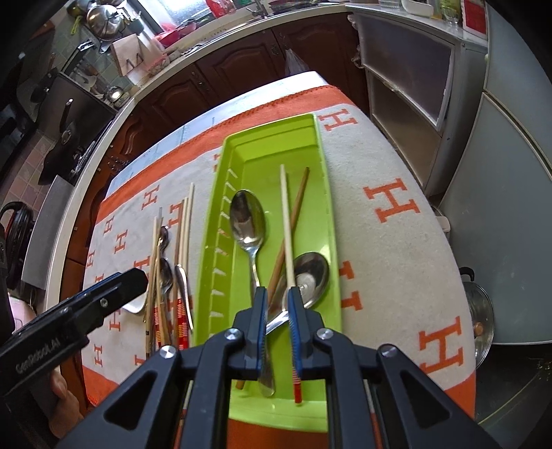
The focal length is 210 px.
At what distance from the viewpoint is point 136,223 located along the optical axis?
0.330 metres

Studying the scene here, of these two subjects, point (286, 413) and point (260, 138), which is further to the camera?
point (260, 138)

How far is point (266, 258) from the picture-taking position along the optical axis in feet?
0.682

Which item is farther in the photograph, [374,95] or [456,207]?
[374,95]

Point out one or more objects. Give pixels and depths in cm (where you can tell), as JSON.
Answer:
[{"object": "green tray", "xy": [273, 129], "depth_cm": 23.2}, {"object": "steel spoon", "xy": [247, 221], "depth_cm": 21.0}, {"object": "brown chopstick", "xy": [293, 214], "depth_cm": 21.4}, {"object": "steel pot", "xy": [480, 311]}]

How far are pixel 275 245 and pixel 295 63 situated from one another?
926 millimetres

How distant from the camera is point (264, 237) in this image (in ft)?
0.696

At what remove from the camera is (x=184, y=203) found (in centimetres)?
28.8

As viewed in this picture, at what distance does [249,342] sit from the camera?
0.075 metres

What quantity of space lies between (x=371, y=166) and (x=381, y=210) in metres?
0.057

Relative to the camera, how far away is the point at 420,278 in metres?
0.150

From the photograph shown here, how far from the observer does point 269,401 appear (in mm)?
147

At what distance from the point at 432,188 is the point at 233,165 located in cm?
79.6

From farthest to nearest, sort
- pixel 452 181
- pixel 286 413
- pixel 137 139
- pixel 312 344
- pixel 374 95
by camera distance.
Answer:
pixel 374 95, pixel 137 139, pixel 452 181, pixel 286 413, pixel 312 344

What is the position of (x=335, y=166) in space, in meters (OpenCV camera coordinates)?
(0.067, -0.082, 0.226)

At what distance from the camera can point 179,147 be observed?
0.378 m

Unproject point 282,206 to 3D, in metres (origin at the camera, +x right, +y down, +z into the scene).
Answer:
(0.006, -0.034, 0.227)

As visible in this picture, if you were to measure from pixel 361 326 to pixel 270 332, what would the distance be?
0.080m
